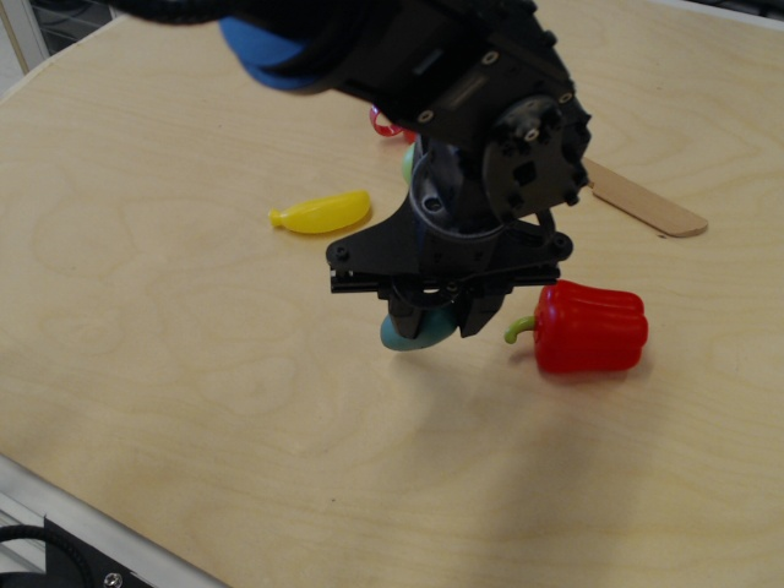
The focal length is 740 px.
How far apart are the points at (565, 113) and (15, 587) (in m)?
0.242
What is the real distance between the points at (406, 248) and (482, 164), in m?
0.082
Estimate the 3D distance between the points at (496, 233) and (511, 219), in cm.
1.2
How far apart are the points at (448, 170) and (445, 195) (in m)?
0.014
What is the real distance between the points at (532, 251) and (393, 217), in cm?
6.0
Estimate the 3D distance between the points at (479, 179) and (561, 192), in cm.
3.2
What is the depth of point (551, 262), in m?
0.322
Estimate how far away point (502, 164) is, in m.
0.216
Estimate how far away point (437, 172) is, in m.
0.258
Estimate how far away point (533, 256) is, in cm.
31.0
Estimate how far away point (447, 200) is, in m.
0.258
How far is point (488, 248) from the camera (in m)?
0.287
